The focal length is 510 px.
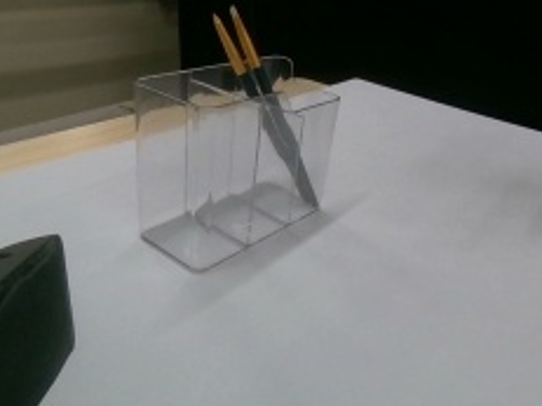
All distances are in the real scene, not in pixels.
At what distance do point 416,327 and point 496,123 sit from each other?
41.5cm

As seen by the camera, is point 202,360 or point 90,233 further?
point 90,233

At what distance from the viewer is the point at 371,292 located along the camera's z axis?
300 mm

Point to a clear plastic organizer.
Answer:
(235, 160)

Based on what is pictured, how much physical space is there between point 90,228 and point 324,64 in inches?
50.14

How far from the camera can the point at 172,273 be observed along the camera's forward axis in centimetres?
29.4

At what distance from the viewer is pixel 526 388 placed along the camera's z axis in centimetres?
24.4

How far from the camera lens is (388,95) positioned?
0.67 m

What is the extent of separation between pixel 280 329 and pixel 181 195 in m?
0.09

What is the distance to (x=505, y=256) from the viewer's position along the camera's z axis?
34.9 cm

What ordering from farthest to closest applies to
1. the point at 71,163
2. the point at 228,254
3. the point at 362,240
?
the point at 71,163, the point at 362,240, the point at 228,254

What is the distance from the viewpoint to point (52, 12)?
1545mm

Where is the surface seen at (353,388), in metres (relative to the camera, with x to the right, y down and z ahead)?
(0.038, 0.086, 0.232)

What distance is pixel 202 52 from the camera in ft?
4.92

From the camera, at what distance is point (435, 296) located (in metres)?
0.30

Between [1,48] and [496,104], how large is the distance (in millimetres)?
1344

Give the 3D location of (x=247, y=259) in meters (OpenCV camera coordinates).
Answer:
(-0.015, 0.035, 0.315)

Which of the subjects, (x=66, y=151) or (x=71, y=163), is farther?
(x=66, y=151)
